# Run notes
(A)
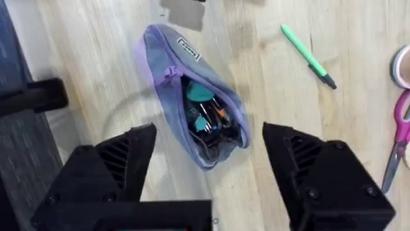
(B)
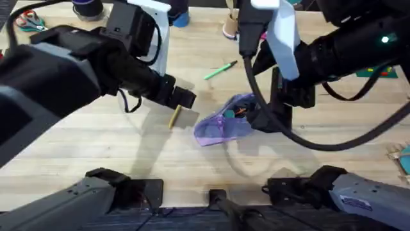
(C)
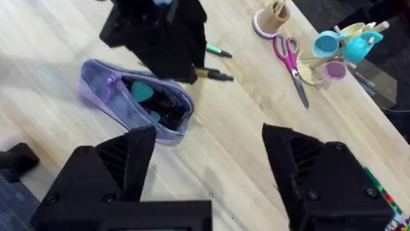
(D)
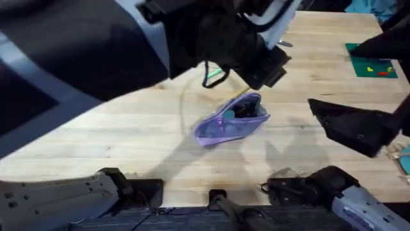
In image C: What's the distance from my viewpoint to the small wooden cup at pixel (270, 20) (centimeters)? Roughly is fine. Roughly 57 cm.
